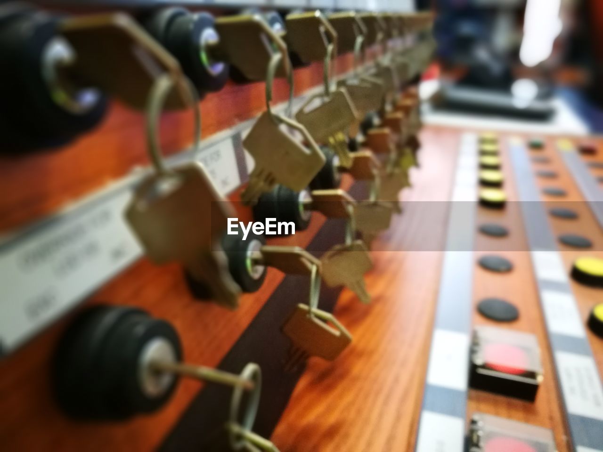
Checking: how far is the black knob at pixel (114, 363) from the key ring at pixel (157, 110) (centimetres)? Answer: Roughly 6.7 centimetres.
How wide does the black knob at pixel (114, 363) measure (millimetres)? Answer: That'd be about 31 millimetres.
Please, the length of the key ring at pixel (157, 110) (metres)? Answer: Around 0.023 metres long.
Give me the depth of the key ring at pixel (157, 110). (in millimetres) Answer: Maybe 155 millimetres.
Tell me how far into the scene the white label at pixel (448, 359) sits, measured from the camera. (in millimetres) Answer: It's 322 millimetres away.
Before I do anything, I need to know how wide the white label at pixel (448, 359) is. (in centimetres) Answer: The white label at pixel (448, 359): about 1.9 centimetres.
